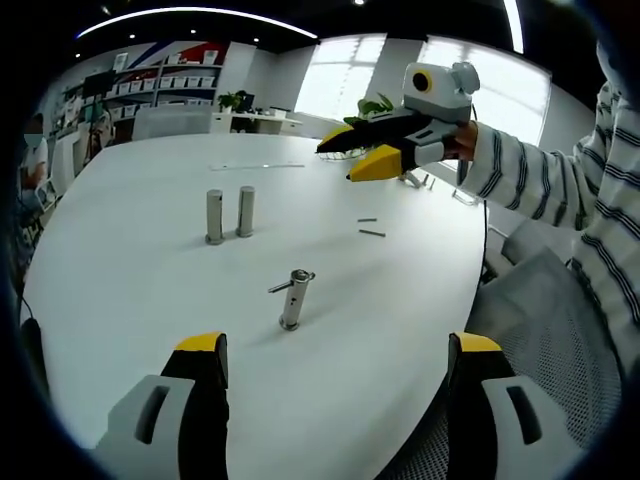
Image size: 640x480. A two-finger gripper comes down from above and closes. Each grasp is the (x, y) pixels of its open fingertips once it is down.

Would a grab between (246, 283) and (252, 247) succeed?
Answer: No

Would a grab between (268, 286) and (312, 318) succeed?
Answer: Yes

